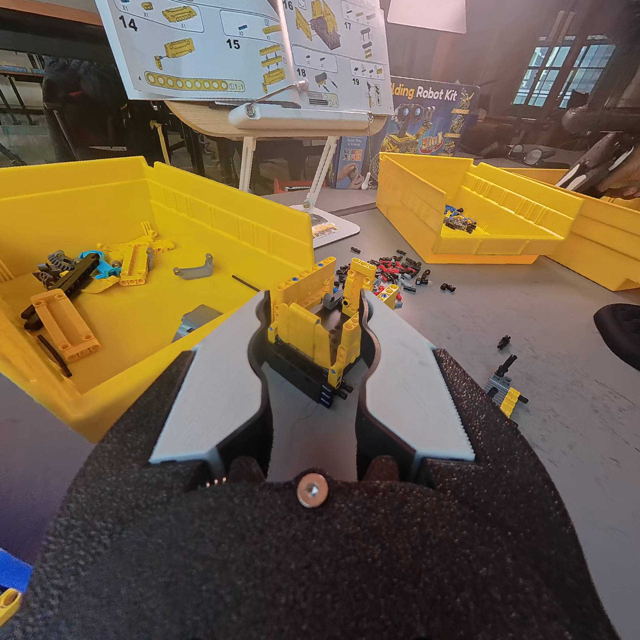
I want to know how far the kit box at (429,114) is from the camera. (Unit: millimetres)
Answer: I'd estimate 622 millimetres.
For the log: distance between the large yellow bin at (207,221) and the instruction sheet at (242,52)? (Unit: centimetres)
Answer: approx 16.8 centimetres
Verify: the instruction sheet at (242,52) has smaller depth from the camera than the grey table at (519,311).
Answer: yes
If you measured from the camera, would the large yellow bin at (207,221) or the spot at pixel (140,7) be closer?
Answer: Looks like the spot at pixel (140,7).
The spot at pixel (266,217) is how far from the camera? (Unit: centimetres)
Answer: Approximately 26.7 centimetres.
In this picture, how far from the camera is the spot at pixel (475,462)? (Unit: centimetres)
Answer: Roughly 6.1 centimetres from the viewpoint.
